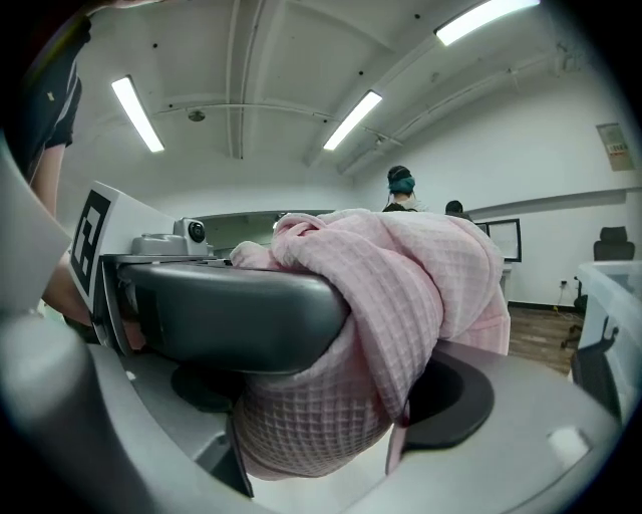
Operator: What is the distance between the surface at (204, 153) and the surface at (393, 137), measured point to point?
A) 2.9 ft
B) 12.2 ft
C) 6.0 ft
Robot: B) 12.2 ft
Operator: What is the distance between the surface at (388, 168) and the surface at (357, 158), measured point to point?
A) 4.4 ft
B) 2.4 ft
Robot: B) 2.4 ft
Operator: What is the distance between the surface at (289, 166) and the surface at (378, 210), measured point to point?
A) 7.6 ft
B) 10.8 ft
Robot: A) 7.6 ft
Operator: is the surface at (437, 154) nearer to camera compared to the surface at (378, 210)
A) Yes
B) No
Robot: A) Yes
Operator: how much farther is the surface at (289, 166) compared to the surface at (393, 137)
A) 3.2 ft
B) 6.4 ft
Robot: A) 3.2 ft
